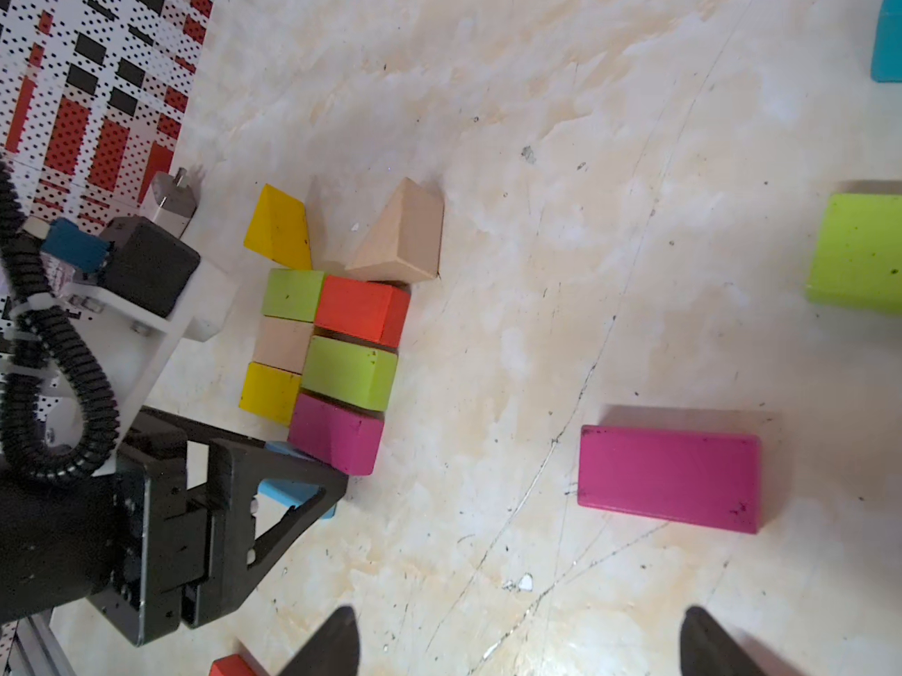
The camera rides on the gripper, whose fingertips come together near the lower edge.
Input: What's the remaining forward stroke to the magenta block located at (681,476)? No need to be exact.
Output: 6 cm
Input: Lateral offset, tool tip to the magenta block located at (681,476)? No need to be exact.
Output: right 6 cm
